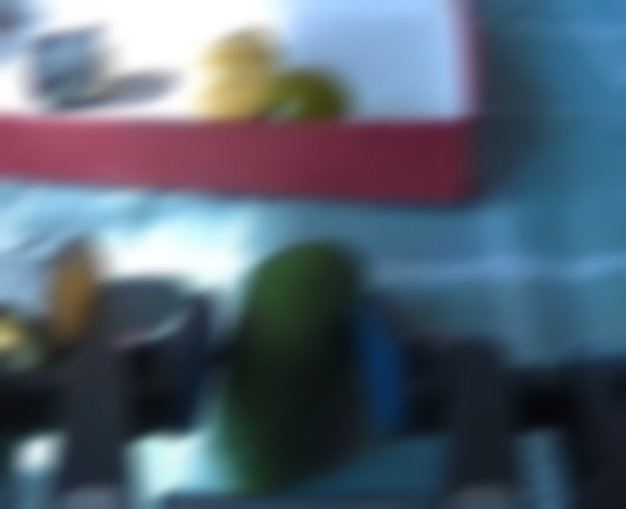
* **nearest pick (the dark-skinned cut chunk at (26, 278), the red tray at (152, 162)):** dark-skinned cut chunk
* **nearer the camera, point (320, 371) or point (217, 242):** point (320, 371)
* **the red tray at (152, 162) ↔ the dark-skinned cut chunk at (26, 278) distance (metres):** 0.080
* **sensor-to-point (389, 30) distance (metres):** 0.348
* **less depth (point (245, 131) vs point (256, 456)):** point (256, 456)
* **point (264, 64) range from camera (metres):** 0.283
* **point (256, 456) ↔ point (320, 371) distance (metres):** 0.021
